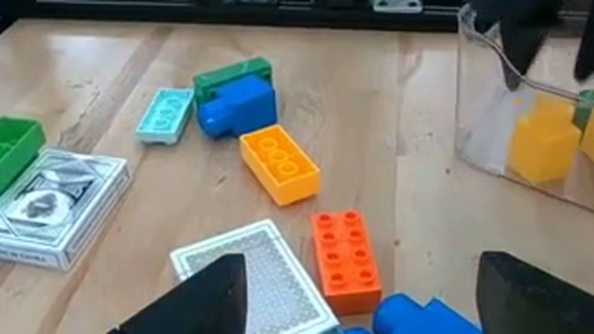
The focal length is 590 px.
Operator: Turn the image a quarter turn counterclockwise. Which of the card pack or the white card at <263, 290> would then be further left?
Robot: The card pack
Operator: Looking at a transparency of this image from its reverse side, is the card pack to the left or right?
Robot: Right
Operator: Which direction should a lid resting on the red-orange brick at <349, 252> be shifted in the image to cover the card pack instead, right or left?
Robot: Left
